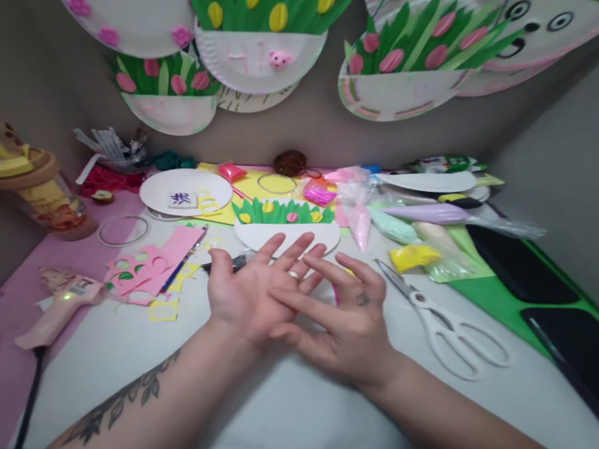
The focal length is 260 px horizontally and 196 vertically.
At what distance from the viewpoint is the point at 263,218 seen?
17.70 inches

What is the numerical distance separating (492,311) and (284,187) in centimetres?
38.9

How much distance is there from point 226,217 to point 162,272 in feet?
0.533

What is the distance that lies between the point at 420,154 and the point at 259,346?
1.848 ft

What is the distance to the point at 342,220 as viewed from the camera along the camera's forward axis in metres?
0.490

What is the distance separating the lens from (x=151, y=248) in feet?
1.187

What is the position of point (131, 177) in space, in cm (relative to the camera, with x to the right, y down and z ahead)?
(-33.1, -12.6, 46.7)

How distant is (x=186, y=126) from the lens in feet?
1.489

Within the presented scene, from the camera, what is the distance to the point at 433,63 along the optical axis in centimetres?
40.6

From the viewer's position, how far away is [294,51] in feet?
1.220

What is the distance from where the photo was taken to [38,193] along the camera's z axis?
26.5cm

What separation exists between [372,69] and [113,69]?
0.392 m

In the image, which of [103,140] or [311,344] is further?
[103,140]

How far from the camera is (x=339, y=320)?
22.5 centimetres

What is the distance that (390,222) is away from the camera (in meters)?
0.483

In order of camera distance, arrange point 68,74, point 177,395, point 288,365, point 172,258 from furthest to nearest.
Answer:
point 68,74 → point 172,258 → point 288,365 → point 177,395

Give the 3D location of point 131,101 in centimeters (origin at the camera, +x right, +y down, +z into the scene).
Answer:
(-29.1, -29.0, 41.5)

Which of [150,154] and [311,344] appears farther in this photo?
[150,154]

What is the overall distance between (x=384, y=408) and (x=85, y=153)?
2.201 ft

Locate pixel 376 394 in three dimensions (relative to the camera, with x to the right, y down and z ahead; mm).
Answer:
(64, 195, 245)

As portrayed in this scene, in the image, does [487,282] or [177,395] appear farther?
[487,282]

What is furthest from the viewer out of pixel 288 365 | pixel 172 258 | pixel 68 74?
pixel 68 74

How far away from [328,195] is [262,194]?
4.66 inches
